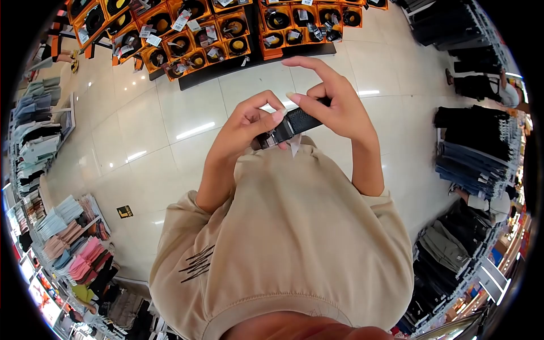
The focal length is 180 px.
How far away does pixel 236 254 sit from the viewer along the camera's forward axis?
0.21 metres

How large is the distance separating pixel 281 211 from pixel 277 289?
0.14 m

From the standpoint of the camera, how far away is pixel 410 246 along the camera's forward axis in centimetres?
22.9

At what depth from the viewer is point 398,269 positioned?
7.62 inches

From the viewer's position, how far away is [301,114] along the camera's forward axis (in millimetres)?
241

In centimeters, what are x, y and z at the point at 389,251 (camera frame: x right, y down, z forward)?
(20.0, 13.0, 22.1)

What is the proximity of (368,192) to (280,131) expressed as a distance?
22.6 centimetres

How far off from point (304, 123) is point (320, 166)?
24.6 cm

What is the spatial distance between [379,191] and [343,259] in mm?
193

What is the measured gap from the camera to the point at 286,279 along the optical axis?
0.609 feet

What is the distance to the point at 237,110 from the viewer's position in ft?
0.78

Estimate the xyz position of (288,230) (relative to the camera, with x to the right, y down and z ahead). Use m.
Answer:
(0.028, 0.086, 0.255)

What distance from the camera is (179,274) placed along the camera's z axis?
0.19 m

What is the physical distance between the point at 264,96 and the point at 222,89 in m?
1.25

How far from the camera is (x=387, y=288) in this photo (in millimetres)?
170

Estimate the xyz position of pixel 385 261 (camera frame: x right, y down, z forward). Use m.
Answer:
(0.183, 0.139, 0.208)

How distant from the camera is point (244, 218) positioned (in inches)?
10.47
